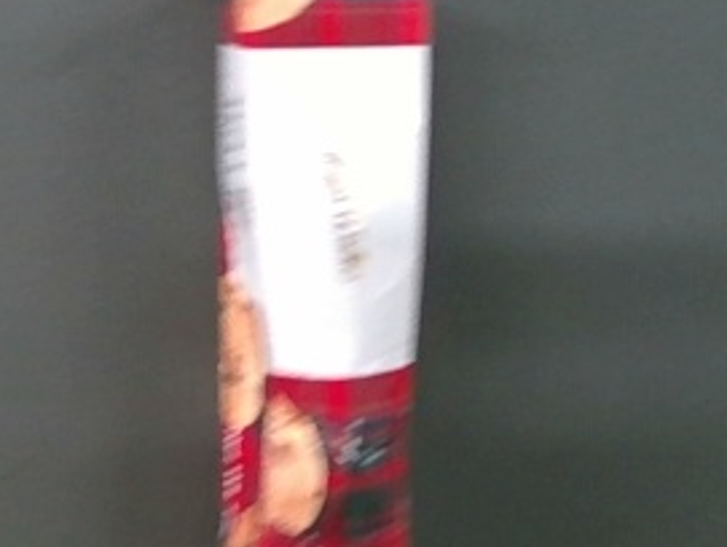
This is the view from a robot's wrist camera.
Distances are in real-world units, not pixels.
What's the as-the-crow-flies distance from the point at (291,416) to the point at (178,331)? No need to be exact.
92 mm

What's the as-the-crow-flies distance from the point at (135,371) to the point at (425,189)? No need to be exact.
104 mm

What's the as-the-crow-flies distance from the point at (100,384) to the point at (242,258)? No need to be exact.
98 mm

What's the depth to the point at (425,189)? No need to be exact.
317 mm

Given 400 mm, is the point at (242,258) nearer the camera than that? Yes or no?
yes

